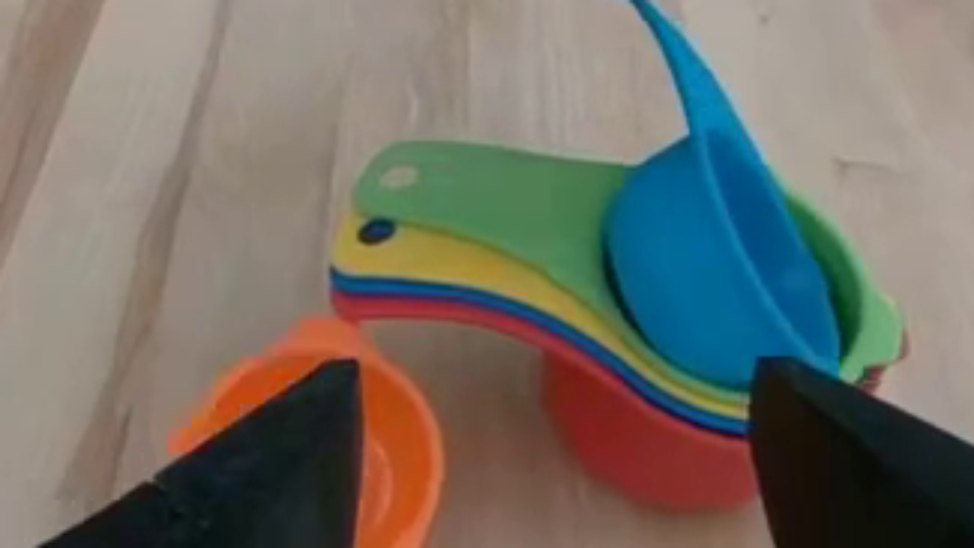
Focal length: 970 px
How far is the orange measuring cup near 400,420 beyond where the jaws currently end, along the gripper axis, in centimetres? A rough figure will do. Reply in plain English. Ignoring sideways offset, the orange measuring cup near 400,420 is ahead of the fingertips along the gripper's axis by 12 cm.
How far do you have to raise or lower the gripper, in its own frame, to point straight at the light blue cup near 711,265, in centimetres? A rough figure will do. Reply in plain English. The gripper's vertical error to the light blue cup near 711,265, expressed in its own frame, is 3 cm down.
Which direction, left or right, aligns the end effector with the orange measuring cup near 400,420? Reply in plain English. Compared with the jaws, the orange measuring cup near 400,420 is off to the left.
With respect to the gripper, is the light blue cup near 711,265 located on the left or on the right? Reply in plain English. The side of the gripper that the light blue cup near 711,265 is on is the right.
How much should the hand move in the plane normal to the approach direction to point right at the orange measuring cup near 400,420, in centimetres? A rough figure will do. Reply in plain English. To center the orange measuring cup near 400,420 on the tool axis, the gripper moves 3 cm left and 7 cm down.
